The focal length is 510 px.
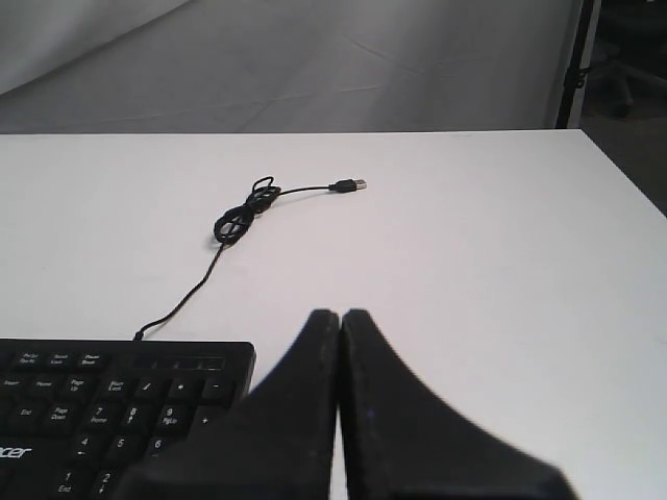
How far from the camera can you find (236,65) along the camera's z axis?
105.4cm

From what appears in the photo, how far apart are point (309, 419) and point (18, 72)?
4.051 feet

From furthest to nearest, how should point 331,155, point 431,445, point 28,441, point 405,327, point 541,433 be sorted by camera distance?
1. point 331,155
2. point 405,327
3. point 541,433
4. point 28,441
5. point 431,445

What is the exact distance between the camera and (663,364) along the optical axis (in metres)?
0.336

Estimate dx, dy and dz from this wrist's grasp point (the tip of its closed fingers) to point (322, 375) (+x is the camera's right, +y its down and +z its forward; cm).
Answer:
(-0.3, -1.0, -3.6)

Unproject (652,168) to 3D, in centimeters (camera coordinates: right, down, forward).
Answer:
(139.3, -26.9, 225.6)

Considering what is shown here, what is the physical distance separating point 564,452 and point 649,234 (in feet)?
0.859

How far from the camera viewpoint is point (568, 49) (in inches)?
42.92

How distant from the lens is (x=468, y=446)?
0.063 metres

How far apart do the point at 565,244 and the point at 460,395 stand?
20.3 centimetres

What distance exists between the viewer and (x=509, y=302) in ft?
1.269

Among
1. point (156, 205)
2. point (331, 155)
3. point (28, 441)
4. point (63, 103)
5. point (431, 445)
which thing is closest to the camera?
point (431, 445)

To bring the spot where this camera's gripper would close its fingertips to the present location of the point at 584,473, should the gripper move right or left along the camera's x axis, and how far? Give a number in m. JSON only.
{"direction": "right", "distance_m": 0.131}

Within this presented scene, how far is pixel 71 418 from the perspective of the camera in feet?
0.890

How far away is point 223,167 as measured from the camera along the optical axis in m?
0.588

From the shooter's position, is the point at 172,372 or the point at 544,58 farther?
the point at 544,58

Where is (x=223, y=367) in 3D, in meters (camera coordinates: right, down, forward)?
(-0.064, 0.080, 0.301)

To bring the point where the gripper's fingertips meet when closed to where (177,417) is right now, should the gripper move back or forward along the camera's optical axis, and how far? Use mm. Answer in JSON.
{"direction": "forward", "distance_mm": 151}

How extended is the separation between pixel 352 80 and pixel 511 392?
0.872 meters

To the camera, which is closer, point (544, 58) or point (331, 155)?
point (331, 155)

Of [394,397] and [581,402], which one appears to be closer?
[394,397]

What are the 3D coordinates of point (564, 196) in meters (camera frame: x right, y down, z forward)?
(0.233, -0.034, 0.520)

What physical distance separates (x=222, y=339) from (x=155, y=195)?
0.236 meters

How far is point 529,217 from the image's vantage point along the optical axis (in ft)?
1.599

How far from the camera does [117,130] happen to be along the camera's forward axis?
3.692ft

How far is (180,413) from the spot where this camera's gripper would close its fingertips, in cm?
18.5

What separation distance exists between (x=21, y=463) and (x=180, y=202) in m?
0.303
